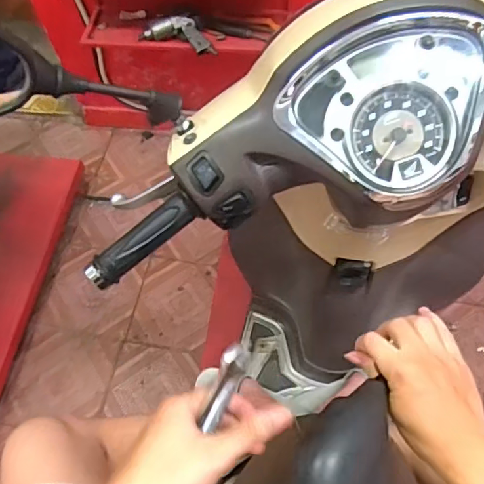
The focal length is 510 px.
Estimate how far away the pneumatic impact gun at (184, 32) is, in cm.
146.7
